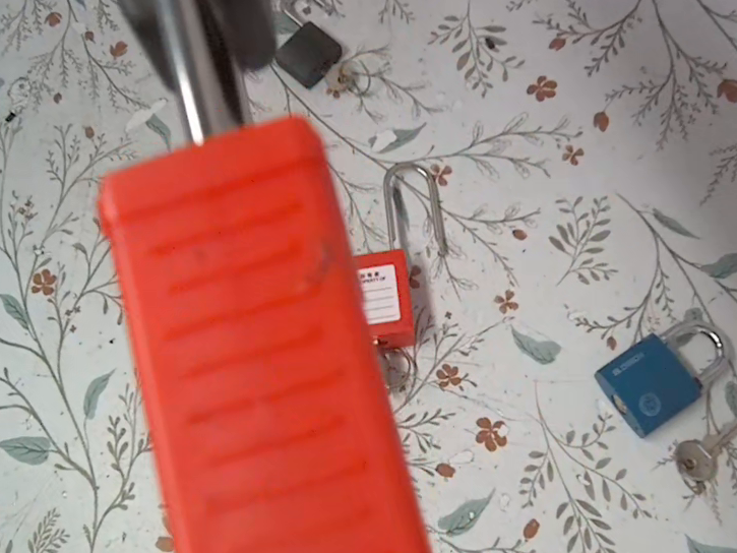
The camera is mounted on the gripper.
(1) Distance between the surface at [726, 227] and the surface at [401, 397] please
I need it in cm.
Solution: 19.4
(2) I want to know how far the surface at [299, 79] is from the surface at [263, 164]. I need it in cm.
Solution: 37.9
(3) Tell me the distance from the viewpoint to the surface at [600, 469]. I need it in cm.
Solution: 32.6
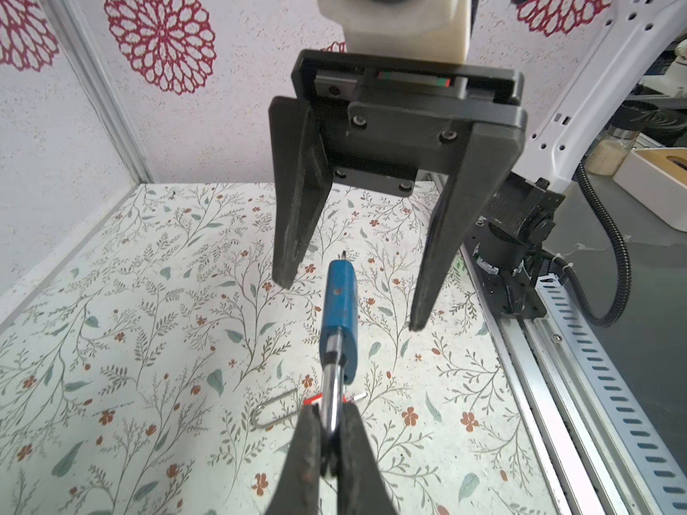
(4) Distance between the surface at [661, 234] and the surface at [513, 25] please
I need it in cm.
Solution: 43.0
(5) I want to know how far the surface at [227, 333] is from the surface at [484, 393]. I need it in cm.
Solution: 33.5
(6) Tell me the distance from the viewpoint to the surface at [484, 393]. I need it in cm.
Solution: 34.6
